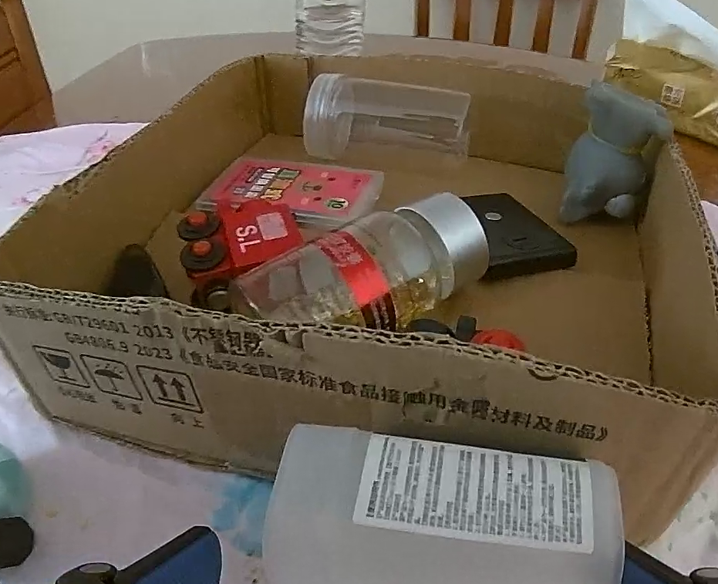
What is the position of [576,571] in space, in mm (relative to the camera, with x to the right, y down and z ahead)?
(48, 60, 108)

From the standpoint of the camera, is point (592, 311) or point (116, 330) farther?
point (592, 311)

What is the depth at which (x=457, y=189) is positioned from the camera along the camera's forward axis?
31.8 cm

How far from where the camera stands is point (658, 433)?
0.408ft

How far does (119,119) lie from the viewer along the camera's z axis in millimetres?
475

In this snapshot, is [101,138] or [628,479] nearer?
[628,479]

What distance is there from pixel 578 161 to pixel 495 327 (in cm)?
11.1

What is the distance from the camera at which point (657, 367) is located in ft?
0.649

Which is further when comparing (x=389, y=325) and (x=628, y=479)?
(x=389, y=325)

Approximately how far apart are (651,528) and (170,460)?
0.171 m

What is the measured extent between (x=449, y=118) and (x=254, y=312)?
177 mm

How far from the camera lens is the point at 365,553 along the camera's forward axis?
0.118 m

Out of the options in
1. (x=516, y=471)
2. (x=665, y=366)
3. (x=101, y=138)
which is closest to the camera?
(x=516, y=471)

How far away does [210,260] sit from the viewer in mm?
223

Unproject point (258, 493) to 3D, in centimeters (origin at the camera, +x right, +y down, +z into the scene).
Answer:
(-3.6, 6.9, 19.0)

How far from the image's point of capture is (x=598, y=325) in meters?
0.223

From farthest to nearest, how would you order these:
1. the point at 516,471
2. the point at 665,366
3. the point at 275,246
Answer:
the point at 275,246 → the point at 665,366 → the point at 516,471

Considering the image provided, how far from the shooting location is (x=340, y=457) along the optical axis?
0.426 feet

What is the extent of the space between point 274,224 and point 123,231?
0.082 m

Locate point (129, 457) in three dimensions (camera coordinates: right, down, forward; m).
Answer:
(-0.090, 0.060, 0.203)

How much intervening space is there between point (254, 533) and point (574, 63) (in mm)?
587

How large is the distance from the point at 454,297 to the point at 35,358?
0.166m

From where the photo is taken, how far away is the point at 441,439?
147 mm
